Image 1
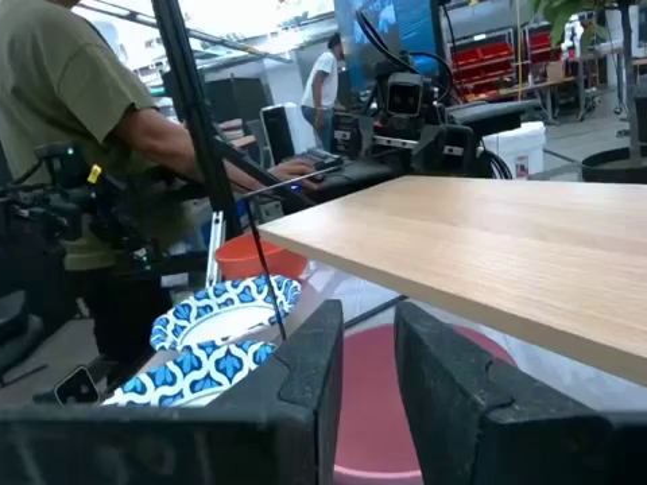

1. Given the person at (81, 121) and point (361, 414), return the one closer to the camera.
Point (361, 414).
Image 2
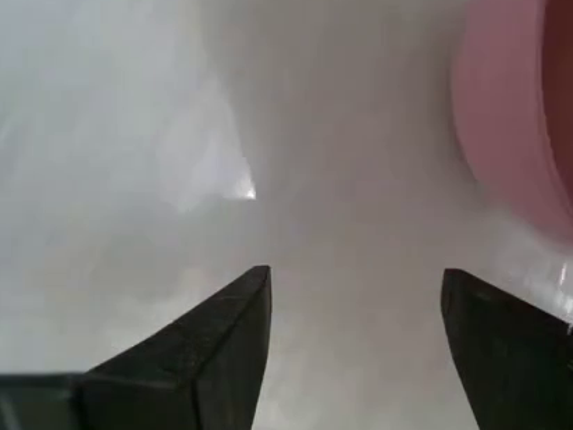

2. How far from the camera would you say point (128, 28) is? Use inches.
6.1 in.
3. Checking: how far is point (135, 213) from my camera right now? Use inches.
6.4 in.
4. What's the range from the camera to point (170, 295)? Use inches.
6.7 in.
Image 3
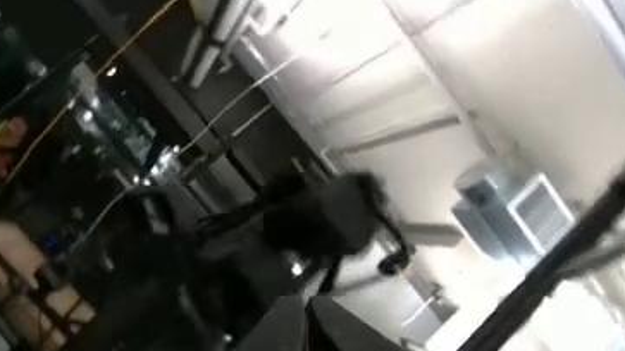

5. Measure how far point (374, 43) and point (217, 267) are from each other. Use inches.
126.5 in.
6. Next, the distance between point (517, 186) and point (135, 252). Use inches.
119.1 in.
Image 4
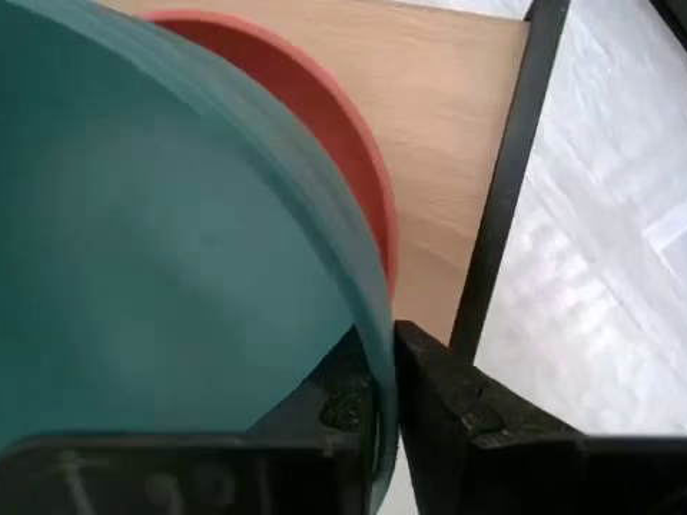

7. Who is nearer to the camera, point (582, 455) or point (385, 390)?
Point (582, 455).
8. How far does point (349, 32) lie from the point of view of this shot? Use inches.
8.0 in.
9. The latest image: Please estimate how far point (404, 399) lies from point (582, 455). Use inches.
2.1 in.
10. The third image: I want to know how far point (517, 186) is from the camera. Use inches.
124.3 in.
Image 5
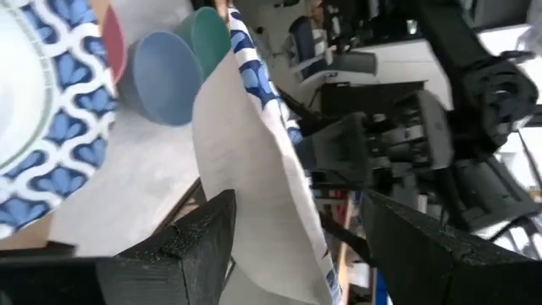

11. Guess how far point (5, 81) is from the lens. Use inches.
6.4 in.
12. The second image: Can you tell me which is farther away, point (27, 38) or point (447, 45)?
Point (447, 45).
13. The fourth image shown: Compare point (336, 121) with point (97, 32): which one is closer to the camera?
Point (97, 32).
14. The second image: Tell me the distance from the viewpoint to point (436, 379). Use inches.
8.8 in.
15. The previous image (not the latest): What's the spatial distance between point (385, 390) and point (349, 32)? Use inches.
6.7 in.
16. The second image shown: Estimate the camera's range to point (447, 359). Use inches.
8.8 in.
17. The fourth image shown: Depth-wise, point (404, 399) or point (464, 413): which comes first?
Point (464, 413).
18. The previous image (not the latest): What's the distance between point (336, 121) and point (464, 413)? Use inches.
4.8 in.
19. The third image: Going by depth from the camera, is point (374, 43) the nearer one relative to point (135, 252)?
No.
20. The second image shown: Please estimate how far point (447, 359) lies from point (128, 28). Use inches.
8.0 in.
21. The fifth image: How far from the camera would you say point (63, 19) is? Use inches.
6.6 in.
